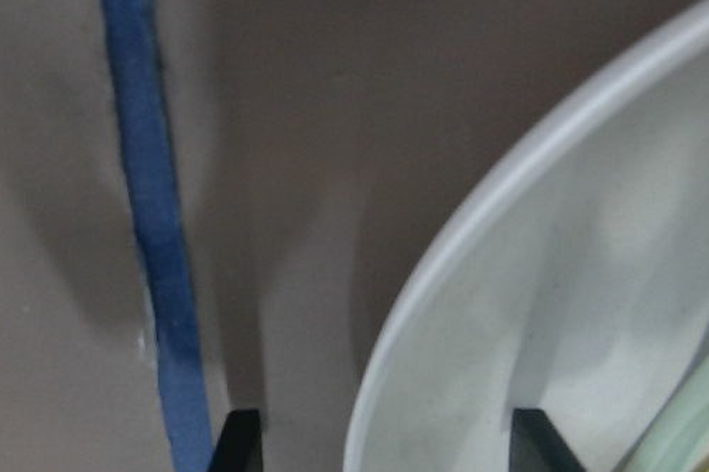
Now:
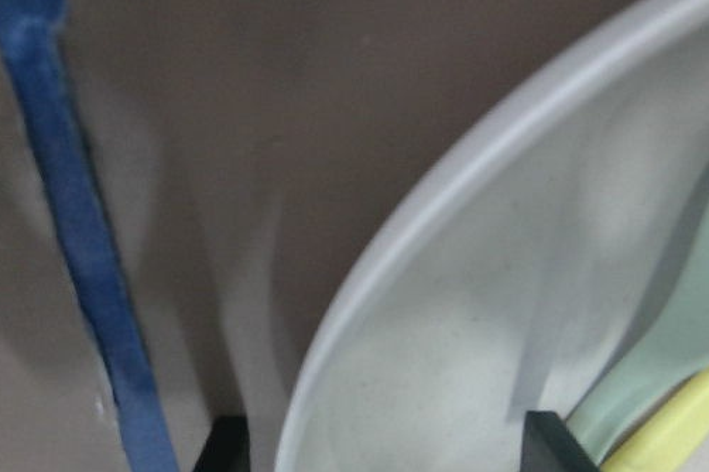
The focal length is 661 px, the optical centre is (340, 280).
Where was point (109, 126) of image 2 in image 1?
[182, 44]
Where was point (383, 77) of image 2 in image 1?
[447, 19]
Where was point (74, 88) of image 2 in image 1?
[154, 1]
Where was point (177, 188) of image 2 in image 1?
[239, 116]
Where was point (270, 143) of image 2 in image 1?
[332, 78]
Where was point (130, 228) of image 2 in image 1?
[191, 154]
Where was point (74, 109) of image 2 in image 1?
[152, 23]
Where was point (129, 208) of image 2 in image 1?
[192, 132]
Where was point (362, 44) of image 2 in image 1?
out of view
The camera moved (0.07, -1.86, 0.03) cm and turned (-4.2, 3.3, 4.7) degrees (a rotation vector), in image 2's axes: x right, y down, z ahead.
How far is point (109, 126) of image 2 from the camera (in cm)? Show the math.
In image 1: (182, 44)
Lens distortion: small
Without the rotation = (182, 44) rotated by (4.2, -3.3, -4.7) degrees = (114, -1)
Disparity in y = -1 − 126 = -127 px
Pixels from centre = -1 − 280 = -281 px
Depth = (focal length × move down − pixels from centre × move ahead) ÷ disparity = (661 × (-1.86) − (-281) × 0.03) ÷ (-127) = (-1229.46 − (-8.43)) ÷ (-127) = -1221.03 ÷ (-127) = 9.6 cm
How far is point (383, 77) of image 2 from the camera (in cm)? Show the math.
In image 1: (447, 19)
Lens distortion: small
Without the rotation = (447, 19) rotated by (4.2, -3.3, -4.7) degrees = (387, -43)
Disparity in y = -43 − 77 = -120 px
Pixels from centre = -43 − 280 = -323 px
Depth = (focal length × move down − pixels from centre × move ahead) ÷ disparity = (661 × (-1.86) − (-323) × 0.03) ÷ (-120) = (-1229.46 − (-9.69)) ÷ (-120) = -1219.77 ÷ (-120) = 10.2 cm
